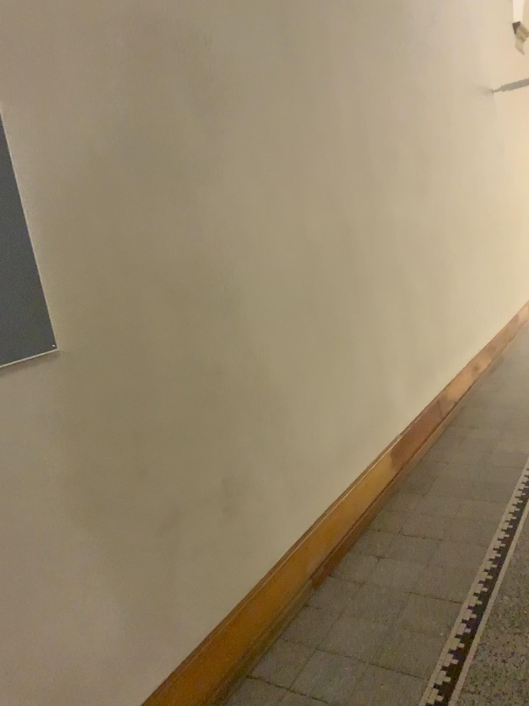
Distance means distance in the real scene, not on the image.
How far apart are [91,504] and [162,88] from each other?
125cm

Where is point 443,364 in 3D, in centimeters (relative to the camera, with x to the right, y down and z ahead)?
(127, 13, 410)

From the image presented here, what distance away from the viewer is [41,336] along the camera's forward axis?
1.40m

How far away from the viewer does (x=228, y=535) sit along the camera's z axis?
2.02 m

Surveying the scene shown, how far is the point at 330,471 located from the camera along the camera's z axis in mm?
2631

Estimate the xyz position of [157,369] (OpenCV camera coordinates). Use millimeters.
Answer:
(-317, 73, 1746)

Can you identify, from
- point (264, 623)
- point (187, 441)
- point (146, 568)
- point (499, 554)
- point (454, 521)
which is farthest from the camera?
point (454, 521)

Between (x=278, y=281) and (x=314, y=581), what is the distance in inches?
48.2

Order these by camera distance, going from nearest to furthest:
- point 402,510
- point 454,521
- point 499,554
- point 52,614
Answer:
point 52,614 → point 499,554 → point 454,521 → point 402,510

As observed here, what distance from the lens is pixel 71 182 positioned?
4.96 ft

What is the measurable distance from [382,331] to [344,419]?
25.3 inches

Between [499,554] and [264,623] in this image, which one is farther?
[499,554]

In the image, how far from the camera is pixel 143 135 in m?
1.73

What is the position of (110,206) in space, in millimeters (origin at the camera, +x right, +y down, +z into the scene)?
(-424, -383, 1618)

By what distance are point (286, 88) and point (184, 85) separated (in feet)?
2.22

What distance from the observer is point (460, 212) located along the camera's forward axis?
14.9ft

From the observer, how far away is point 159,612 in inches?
67.6

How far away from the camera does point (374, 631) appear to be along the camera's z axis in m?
2.05

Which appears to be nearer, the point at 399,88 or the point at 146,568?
the point at 146,568

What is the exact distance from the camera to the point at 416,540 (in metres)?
2.58

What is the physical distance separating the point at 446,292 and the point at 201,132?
268cm

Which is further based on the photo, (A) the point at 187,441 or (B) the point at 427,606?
(B) the point at 427,606

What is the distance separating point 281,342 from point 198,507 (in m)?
0.75
